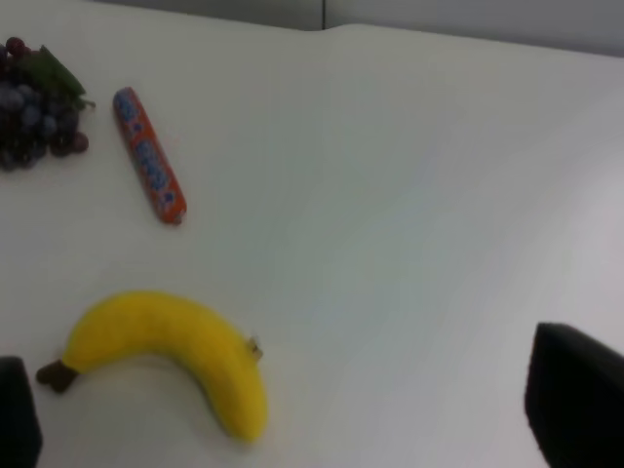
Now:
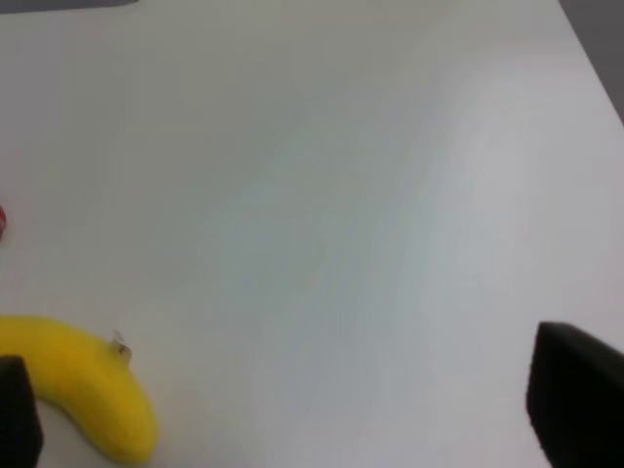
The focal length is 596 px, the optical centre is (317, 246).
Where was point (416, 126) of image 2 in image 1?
[549, 210]
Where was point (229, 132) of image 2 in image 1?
[379, 175]
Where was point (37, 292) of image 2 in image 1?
[199, 278]
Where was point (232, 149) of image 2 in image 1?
[377, 192]
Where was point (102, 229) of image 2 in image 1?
[258, 238]
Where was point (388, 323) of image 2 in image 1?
[476, 388]
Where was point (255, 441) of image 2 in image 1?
[342, 454]
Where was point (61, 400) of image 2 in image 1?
[204, 377]
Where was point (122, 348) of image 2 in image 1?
[255, 348]
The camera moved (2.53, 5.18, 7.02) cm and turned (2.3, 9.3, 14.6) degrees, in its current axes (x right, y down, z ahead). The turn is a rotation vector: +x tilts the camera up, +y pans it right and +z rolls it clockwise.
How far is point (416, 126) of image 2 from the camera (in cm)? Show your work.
In image 1: (549, 210)
Lens distortion: small
Corrected for the turn = (549, 210) rotated by (-2.3, -9.3, -14.6) degrees = (431, 192)
Parallax in y = 192 - 126 = 66 px
Pixels from centre = 192 - 246 = -54 px
Depth = (focal length * move down - pixels from centre * move ahead) / parallax = (596 * 5.18 - (-54) * 7.02) / 66 = (3087.28 - (-379.08)) / 66 = 3466.36 / 66 = 52.5 cm
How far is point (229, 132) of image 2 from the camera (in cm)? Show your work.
In image 1: (379, 175)
Lens distortion: small
Corrected for the turn = (379, 175) rotated by (-2.3, -9.3, -14.6) degrees = (266, 198)
Parallax in y = 198 - 132 = 66 px
Pixels from centre = 198 - 246 = -48 px
Depth = (focal length * move down - pixels from centre * move ahead) / parallax = (596 * 5.18 - (-48) * 7.02) / 66 = (3087.28 - (-336.96)) / 66 = 3424.24 / 66 = 51.9 cm
